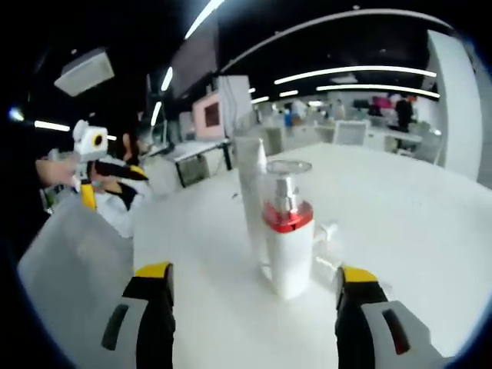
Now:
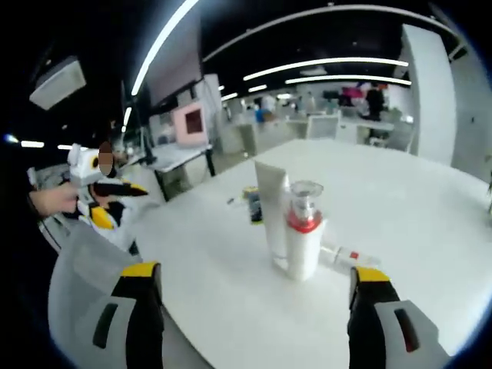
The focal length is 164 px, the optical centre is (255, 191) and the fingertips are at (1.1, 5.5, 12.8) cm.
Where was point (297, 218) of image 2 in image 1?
[274, 208]
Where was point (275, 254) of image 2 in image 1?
[261, 260]
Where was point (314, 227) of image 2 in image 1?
[301, 224]
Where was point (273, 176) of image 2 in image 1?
[250, 152]
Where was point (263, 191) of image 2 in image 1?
[243, 175]
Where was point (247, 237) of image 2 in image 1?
[239, 239]
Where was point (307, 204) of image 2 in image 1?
[288, 190]
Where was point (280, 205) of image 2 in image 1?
[257, 191]
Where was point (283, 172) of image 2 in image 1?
[258, 144]
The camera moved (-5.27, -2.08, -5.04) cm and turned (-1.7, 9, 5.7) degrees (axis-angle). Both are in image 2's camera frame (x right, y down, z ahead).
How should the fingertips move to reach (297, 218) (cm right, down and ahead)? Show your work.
In image 1: (274, 208)
Lens distortion: small
Without the rotation = (274, 208) rotated by (1.7, -9, -5.7) degrees = (250, 202)
Disparity in x = 250 - 297 = -47 px
Pixels from centre = 250 - 255 = -5 px
Depth = (focal length * move right - pixels from centre * move ahead) / disparity = (164 * (-5.27) - (-5) * (-5.04)) / (-47) = (-864.28 - 25.2) / (-47) = -889.48 / (-47) = 18.9 cm
Right of the camera = (x - centre x) * depth / focal length = (297 - 255) * 18.9 / 164 = 4.8 cm
Down from the camera = (y - centre y) * depth / focal length = (218 - 191) * 18.9 / 164 = 3.1 cm
From the fingertips = (right, down, depth) - fingertips = (4.8, 3.1, 18.9) - (1.1, 5.5, 12.8) = (3.7, -2.4, 6.1) cm
Between the fingers? no
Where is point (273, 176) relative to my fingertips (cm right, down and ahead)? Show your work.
In image 1: (250, 152)
Lens distortion: small
Without the rotation = (250, 152) rotated by (1.7, -9, -5.7) degrees = (220, 148)
Disparity in x = 220 - 273 = -53 px
Pixels from centre = 220 - 255 = -35 px
Depth = (focal length * move right - pixels from centre * move ahead) / disparity = (164 * (-5.27) - (-35) * (-5.04)) / (-53) = (-864.28 - 176.4) / (-53) = -1040.68 / (-53) = 19.6 cm
Right of the camera = (x - centre x) * depth / focal length = (273 - 255) * 19.6 / 164 = 2.2 cm
Down from the camera = (y - centre y) * depth / focal length = (176 - 191) * 19.6 / 164 = -1.8 cm
From the fingertips = (right, down, depth) - fingertips = (2.2, -1.8, 19.6) - (1.1, 5.5, 12.8) = (1.1, -7.3, 6.8) cm
Between the fingers? no
